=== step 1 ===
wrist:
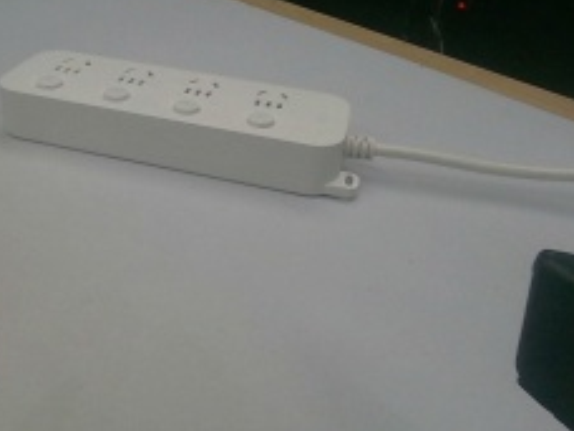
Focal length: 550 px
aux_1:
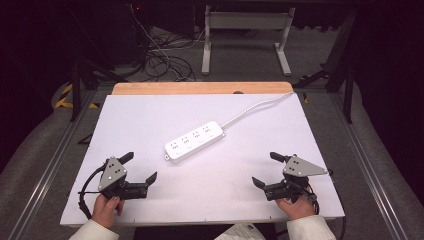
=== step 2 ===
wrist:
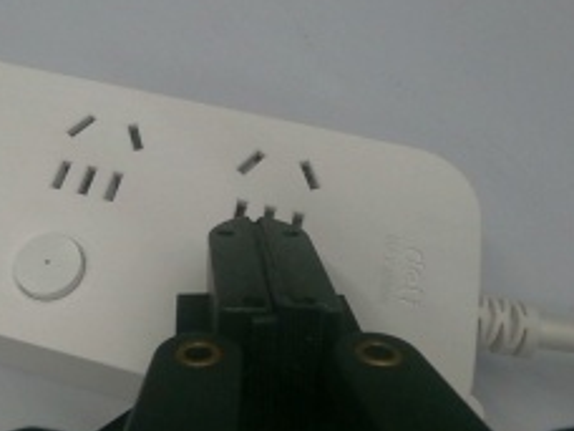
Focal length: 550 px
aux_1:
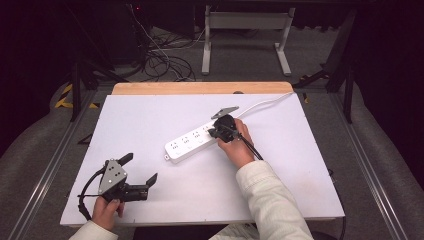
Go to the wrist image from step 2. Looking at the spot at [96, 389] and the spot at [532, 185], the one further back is the spot at [532, 185].
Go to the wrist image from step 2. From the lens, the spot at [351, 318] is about 0.085 m away.
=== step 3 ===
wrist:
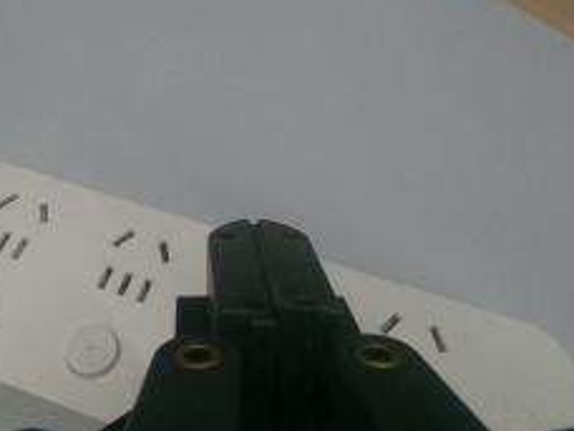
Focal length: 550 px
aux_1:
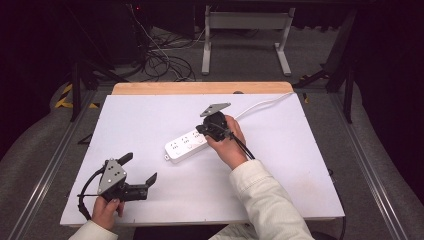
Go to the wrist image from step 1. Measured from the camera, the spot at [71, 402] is 0.178 m away.
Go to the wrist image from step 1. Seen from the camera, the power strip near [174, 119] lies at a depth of 0.289 m.
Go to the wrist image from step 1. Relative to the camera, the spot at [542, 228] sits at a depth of 0.314 m.
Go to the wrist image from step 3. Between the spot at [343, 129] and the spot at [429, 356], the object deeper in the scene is the spot at [343, 129].
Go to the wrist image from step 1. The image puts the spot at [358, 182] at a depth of 0.308 m.
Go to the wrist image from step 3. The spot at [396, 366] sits 0.070 m from the camera.
